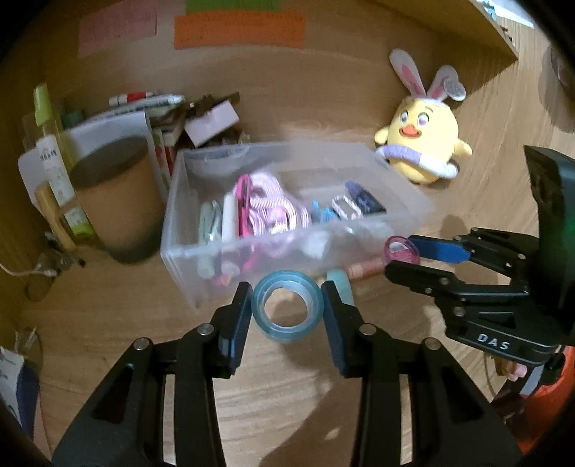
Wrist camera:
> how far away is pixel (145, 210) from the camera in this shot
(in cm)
18.2
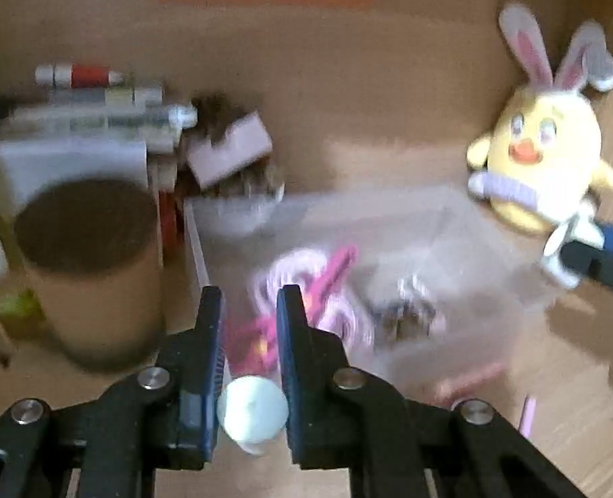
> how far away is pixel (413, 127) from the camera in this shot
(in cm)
47.5
